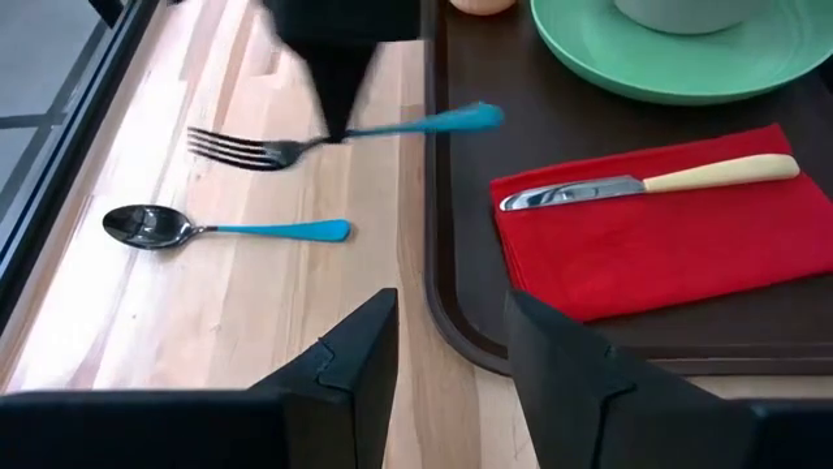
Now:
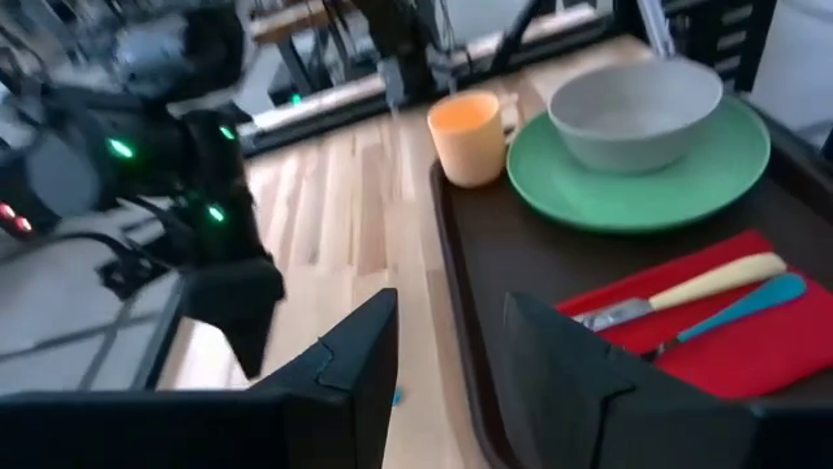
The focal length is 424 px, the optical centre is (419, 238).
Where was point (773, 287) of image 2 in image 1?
[779, 189]
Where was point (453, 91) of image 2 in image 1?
out of view
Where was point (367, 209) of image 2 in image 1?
hidden
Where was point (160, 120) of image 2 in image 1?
moved
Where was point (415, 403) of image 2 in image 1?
[366, 243]
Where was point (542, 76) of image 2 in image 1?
out of view
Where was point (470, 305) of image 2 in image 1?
[445, 150]
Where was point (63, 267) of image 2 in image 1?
out of view
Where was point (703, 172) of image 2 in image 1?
[748, 48]
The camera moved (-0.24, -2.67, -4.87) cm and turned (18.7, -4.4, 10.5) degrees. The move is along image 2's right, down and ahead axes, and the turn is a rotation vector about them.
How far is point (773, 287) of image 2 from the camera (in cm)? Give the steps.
In image 1: (779, 189)
Lens distortion: small
Corrected for the turn = (779, 189) rotated by (-18.7, 4.4, -10.5) degrees = (831, 257)
Disparity in x = 831 - 773 = 58 px
Pixels from centre = 831 - 419 = 412 px
Depth = (focal length * move right - pixels from centre * move ahead) / disparity = (424 * (-0.24) - 412 * (-4.87)) / 58 = (-101.76 - (-2006.44)) / 58 = 1904.68 / 58 = 32.8 cm
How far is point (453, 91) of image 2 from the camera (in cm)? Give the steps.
In image 1: out of view, so can't triangulate
Depth by eye ≈ 73.2 cm
